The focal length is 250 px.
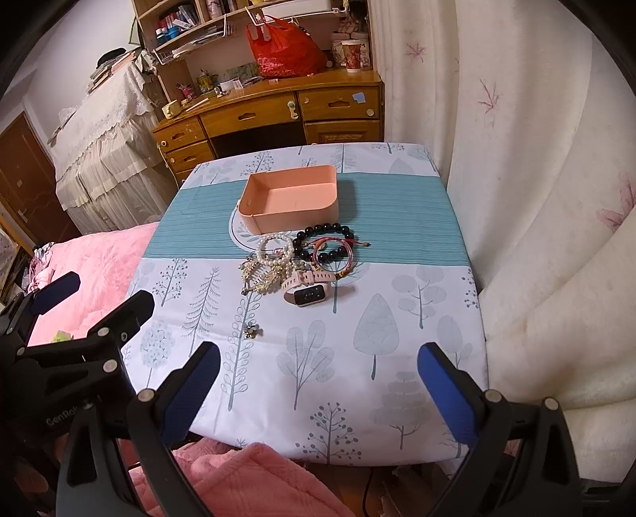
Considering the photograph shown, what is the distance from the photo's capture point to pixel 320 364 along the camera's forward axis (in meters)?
0.295

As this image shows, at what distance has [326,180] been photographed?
467 mm

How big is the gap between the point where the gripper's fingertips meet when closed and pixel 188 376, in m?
0.072

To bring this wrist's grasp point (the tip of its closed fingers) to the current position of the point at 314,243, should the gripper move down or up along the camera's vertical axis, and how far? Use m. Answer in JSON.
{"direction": "up", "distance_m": 0.085}

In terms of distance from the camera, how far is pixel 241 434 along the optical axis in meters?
0.255

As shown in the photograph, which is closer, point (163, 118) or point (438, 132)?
point (438, 132)

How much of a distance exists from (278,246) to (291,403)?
0.819 ft

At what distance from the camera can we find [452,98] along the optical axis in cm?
33.3

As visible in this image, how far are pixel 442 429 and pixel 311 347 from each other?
205 millimetres

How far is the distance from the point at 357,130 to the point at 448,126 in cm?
62.7

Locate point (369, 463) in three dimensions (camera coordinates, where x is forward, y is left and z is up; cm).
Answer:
(21.9, -6.0, -22.5)

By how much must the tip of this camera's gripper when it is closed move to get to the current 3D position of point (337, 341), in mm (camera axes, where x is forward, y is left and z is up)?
(179, -23, -51)

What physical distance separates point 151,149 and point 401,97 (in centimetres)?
134.3

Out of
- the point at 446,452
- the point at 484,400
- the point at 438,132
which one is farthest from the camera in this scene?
the point at 438,132

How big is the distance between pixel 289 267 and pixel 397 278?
165 millimetres

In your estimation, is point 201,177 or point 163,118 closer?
point 201,177

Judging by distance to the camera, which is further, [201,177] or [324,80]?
[324,80]

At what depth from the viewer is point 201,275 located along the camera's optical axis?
1.312 ft

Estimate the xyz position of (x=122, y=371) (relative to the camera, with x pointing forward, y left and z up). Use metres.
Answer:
(0.072, 0.083, -0.041)

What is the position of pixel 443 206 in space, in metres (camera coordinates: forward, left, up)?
(0.404, -0.234, 0.127)

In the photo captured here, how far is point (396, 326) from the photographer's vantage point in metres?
0.306

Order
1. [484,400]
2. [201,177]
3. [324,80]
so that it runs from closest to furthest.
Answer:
[484,400] → [201,177] → [324,80]

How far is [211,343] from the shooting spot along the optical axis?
10.5cm

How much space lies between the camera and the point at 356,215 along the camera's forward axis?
1.371 feet

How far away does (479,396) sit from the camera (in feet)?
0.218

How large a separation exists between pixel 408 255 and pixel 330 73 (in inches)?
40.14

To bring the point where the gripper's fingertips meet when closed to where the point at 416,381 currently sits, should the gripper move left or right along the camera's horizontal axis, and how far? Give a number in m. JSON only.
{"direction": "right", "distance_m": 0.120}
